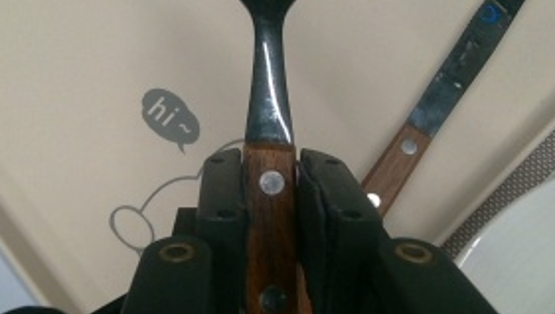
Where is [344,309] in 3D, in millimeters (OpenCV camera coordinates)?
(12, 27, 77)

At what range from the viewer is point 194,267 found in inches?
2.56

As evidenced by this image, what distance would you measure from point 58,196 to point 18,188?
0.018m

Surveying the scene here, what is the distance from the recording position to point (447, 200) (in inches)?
6.95

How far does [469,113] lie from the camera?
0.190 meters

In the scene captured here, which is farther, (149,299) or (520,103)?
(520,103)

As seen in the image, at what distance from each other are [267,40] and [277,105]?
1.7 cm

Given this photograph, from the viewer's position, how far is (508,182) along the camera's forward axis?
0.184 meters

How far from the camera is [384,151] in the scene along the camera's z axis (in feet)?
0.603

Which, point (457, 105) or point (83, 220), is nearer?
point (83, 220)

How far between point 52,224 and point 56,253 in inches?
0.50

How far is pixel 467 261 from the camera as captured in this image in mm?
139

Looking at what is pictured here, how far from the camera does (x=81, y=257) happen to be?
166 millimetres

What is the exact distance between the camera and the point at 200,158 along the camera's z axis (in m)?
0.180

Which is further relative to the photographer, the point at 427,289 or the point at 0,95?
the point at 0,95

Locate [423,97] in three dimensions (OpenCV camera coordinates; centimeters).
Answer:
(6.0, -2.4, 18.6)

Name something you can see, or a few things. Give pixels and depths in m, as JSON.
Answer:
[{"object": "knife", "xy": [451, 87], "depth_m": 0.189}, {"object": "wooden-handled fork", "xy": [269, 66], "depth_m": 0.101}]

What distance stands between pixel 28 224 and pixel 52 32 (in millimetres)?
92
